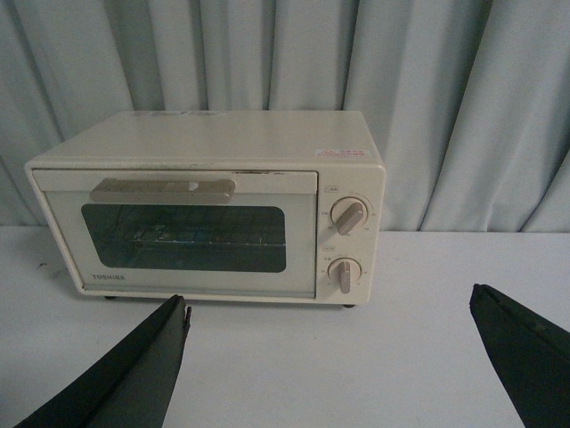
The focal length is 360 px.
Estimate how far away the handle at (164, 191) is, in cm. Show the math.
Physical size ≈ 13.7 cm
Edges: (92, 191), (232, 192)
Size in pixels = √((232 − 92)² + (192 − 191)²) = 140 px
Depth = focal length × physical size ÷ size in pixels = 360 × 13.7 ÷ 140 = 35.2 cm
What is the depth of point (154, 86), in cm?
50.1
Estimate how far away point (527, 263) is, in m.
0.529
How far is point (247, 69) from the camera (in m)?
0.466
